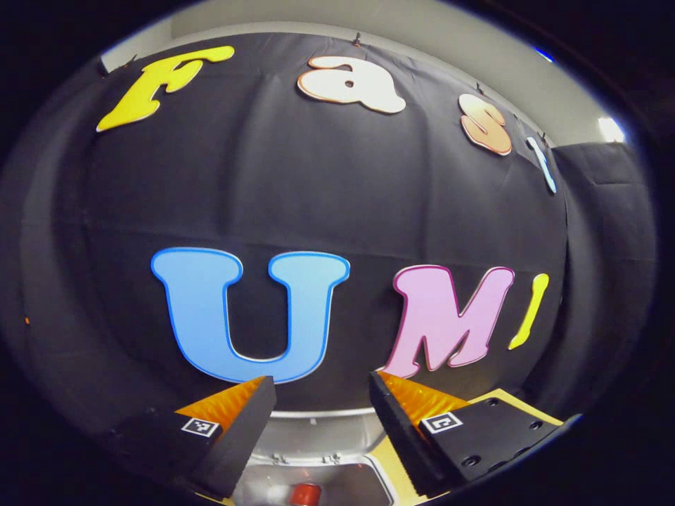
The camera is separated from the point at column 323, row 219 by 35.9cm.
The point at column 270, row 344 sits 34.8cm from the camera.
Of the point at column 407, row 214 and the point at column 176, row 202, the one sitting further away is the point at column 407, row 214.
Between the point at column 422, row 209 and the point at column 271, row 221, the distance is 28.4cm.
The depth of the point at column 271, row 221 is 33.4cm.
The distance from the point at column 411, row 363 to the point at column 176, row 202 is 58.9cm.
Taking depth into account, the point at column 270, row 344 and the point at column 323, row 219 are 25.9cm apart.
From the viewpoint of this photo, the point at column 411, row 363 is 43.6cm away.
